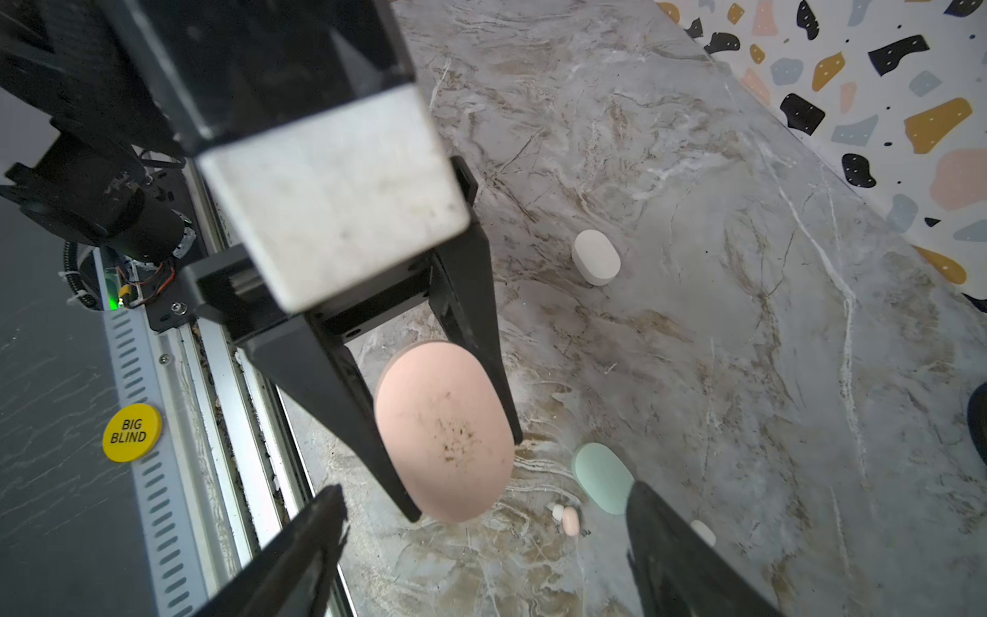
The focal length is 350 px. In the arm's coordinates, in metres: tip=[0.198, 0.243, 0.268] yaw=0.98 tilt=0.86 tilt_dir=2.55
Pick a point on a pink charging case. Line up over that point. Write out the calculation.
Pink charging case: at (444, 428)
Spot straight below the gripper: (483, 495)
Offset right in the picture ≈ -0.013 m
Offset up in the picture ≈ 0.019 m
Picture right, in the arm's axes = (cos(yaw), sin(yaw)) = (cos(0.98), sin(0.98)) = (0.557, 0.830)
Picture up, in the arm's axes = (-sin(yaw), cos(yaw)) = (-0.830, 0.557)
Move = offset right × picture right + offset up × picture up = -0.013 × (0.557, 0.830) + 0.019 × (-0.830, 0.557) = (-0.023, 0.000) m
Goal = tip + move = (0.198, 0.243) + (-0.023, 0.000) = (0.175, 0.243) m
Length of the move = √((-0.023)² + 0.000²) = 0.023 m
Lined up before moving (within 0.02 m)? 0.023 ≥ 0.02, so no
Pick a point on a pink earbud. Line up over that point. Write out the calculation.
Pink earbud: at (570, 521)
Spot straight below the gripper: (483, 495)
Offset right in the picture ≈ 0.076 m
Offset up in the picture ≈ -0.036 m
Picture right, in the arm's axes = (cos(yaw), sin(yaw)) = (cos(0.98), sin(0.98)) = (0.557, 0.830)
Picture up, in the arm's axes = (-sin(yaw), cos(yaw)) = (-0.830, 0.557)
Move = offset right × picture right + offset up × picture up = 0.076 × (0.557, 0.830) + (-0.036) × (-0.830, 0.557) = (0.072, 0.043) m
Goal = tip + move = (0.198, 0.243) + (0.072, 0.043) = (0.270, 0.286) m
Length of the move = √(0.072² + 0.043²) = 0.084 m
Lined up before moving (within 0.02 m)? 0.084 ≥ 0.02, so no
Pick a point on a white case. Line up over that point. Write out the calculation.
White case: at (595, 256)
Spot straight below the gripper: (483, 495)
Offset right in the picture ≈ 0.123 m
Offset up in the picture ≈ 0.203 m
Picture right, in the arm's axes = (cos(yaw), sin(yaw)) = (cos(0.98), sin(0.98)) = (0.557, 0.830)
Picture up, in the arm's axes = (-sin(yaw), cos(yaw)) = (-0.830, 0.557)
Move = offset right × picture right + offset up × picture up = 0.123 × (0.557, 0.830) + 0.203 × (-0.830, 0.557) = (-0.100, 0.215) m
Goal = tip + move = (0.198, 0.243) + (-0.100, 0.215) = (0.098, 0.458) m
Length of the move = √((-0.100)² + 0.215²) = 0.237 m
Lined up before moving (within 0.02 m)? 0.237 ≥ 0.02, so no
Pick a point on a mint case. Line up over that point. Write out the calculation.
Mint case: at (602, 478)
Spot straight below the gripper: (483, 495)
Offset right in the picture ≈ 0.104 m
Offset up in the picture ≈ -0.005 m, after correcting for the viewing angle (in raw pixels, the point is above the landing spot)
Picture right, in the arm's axes = (cos(yaw), sin(yaw)) = (cos(0.98), sin(0.98)) = (0.557, 0.830)
Picture up, in the arm's axes = (-sin(yaw), cos(yaw)) = (-0.830, 0.557)
Move = offset right × picture right + offset up × picture up = 0.104 × (0.557, 0.830) + (-0.005) × (-0.830, 0.557) = (0.062, 0.084) m
Goal = tip + move = (0.198, 0.243) + (0.062, 0.084) = (0.260, 0.327) m
Length of the move = √(0.062² + 0.084²) = 0.104 m
Lined up before moving (within 0.02 m)? 0.104 ≥ 0.02, so no
